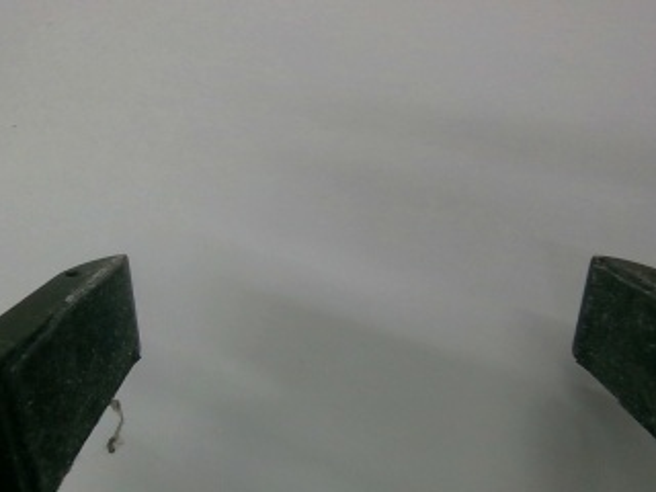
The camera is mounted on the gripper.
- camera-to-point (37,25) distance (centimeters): 19.3
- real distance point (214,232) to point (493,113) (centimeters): 9.0
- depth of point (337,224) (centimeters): 12.6
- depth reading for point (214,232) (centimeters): 13.2
